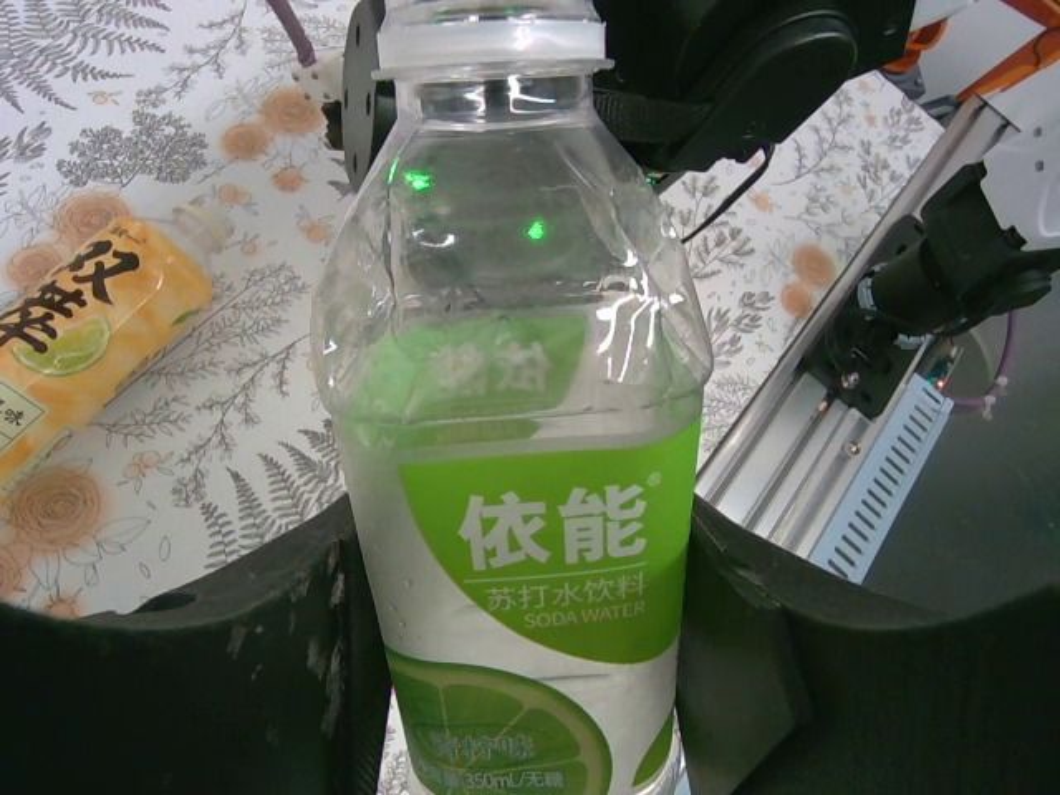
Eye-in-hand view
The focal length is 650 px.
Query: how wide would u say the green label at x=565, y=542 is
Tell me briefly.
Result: 36 mm wide.
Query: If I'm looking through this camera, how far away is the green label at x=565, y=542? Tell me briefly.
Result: 90 mm, roughly.
